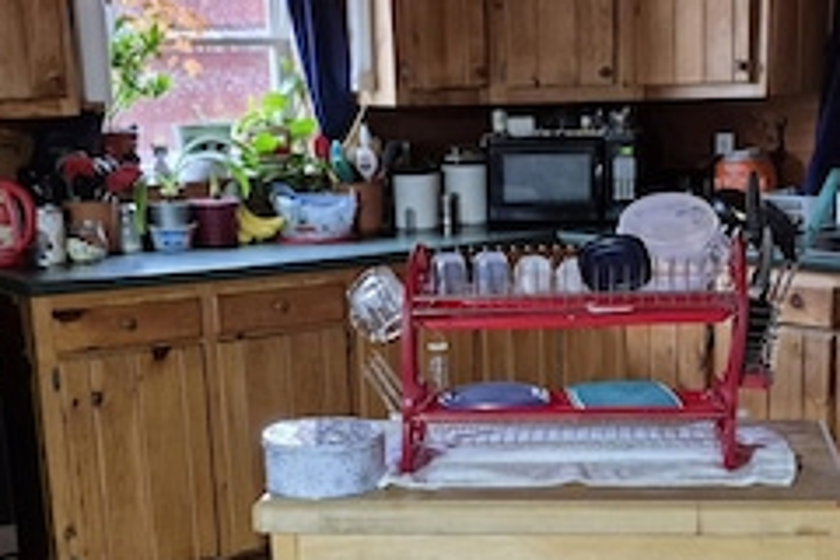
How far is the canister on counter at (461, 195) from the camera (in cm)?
475.8
